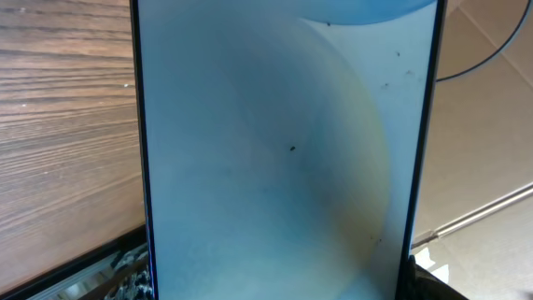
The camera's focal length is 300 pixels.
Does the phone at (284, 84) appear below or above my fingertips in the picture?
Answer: above
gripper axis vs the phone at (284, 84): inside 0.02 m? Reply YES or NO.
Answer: NO
